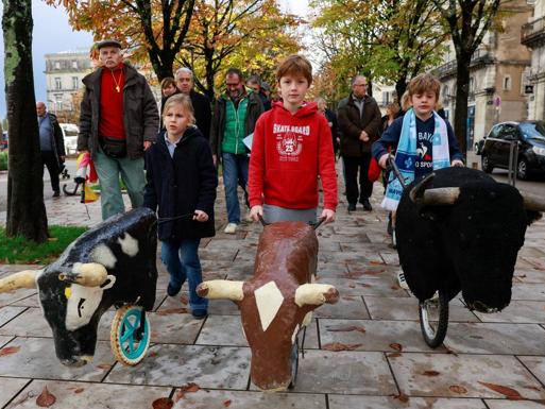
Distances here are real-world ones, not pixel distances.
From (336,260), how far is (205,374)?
125 inches

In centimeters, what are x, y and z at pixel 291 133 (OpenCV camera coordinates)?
(15, -56, 381)

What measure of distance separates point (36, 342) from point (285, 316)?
7.77 feet

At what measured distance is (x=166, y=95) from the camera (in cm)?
754

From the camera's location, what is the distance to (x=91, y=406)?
2823 mm

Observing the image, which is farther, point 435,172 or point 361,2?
point 361,2

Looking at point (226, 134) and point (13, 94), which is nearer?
point (13, 94)

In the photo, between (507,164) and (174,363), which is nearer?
(174,363)

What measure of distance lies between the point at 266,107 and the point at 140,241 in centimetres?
628

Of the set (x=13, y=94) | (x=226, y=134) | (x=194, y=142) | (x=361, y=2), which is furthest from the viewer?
(x=361, y=2)

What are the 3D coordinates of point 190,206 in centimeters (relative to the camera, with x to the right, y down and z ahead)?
(-69, 2, 407)

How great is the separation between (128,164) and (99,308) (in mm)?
3155

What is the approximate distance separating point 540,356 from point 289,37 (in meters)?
24.0

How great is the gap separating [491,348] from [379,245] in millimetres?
3261

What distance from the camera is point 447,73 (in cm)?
5574

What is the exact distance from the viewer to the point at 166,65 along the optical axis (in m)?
12.8

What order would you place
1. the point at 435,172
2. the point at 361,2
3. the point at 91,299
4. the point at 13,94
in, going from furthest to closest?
1. the point at 361,2
2. the point at 13,94
3. the point at 435,172
4. the point at 91,299

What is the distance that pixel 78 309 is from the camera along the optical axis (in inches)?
106

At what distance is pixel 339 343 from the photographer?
12.0 ft

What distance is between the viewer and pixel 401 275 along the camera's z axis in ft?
16.1

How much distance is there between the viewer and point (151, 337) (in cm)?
378

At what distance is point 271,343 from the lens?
229 centimetres

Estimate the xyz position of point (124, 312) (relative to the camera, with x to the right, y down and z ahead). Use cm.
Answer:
(-95, 70, 309)
